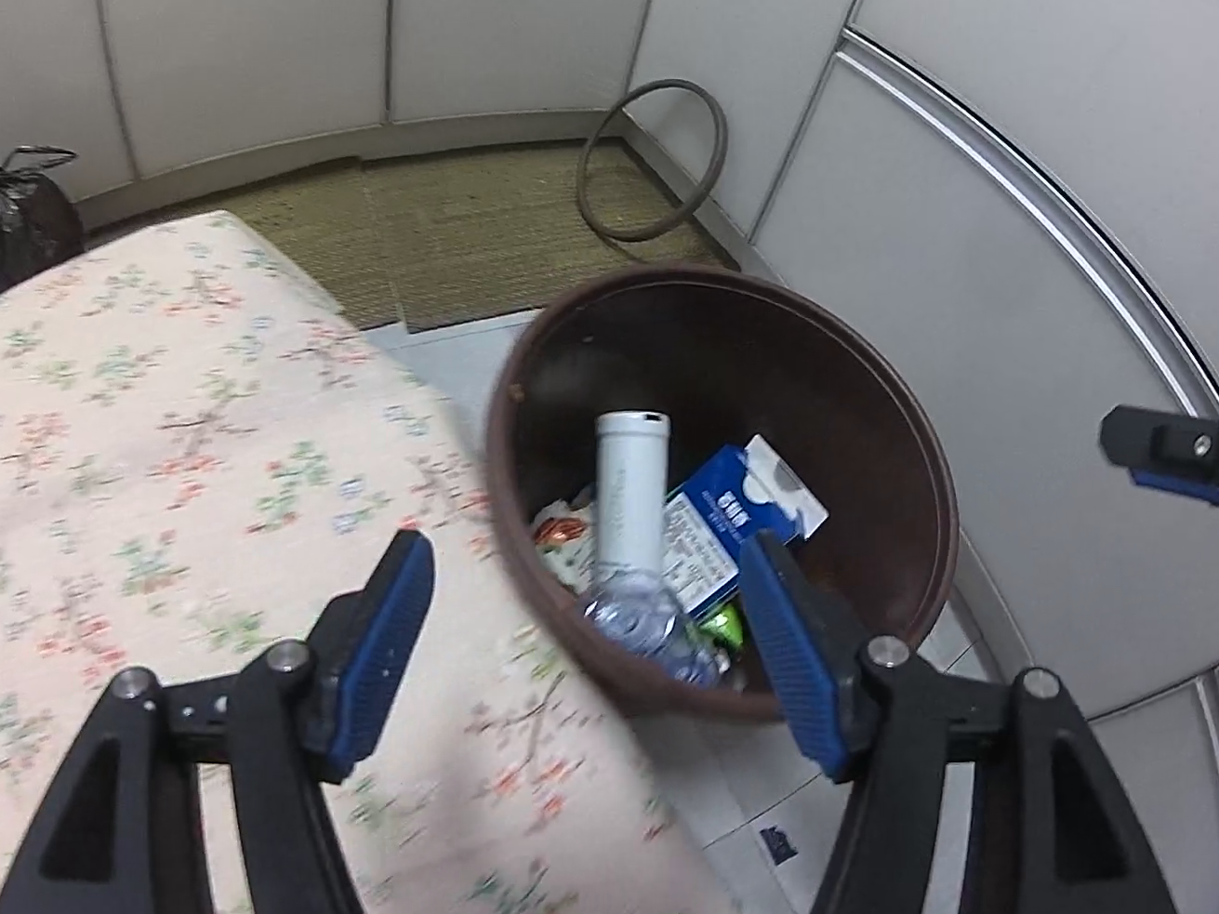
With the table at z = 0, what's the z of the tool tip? Approximately 11.2 centimeters
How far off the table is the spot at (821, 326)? Approximately 1.9 centimeters
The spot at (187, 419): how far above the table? Approximately 0.0 centimeters
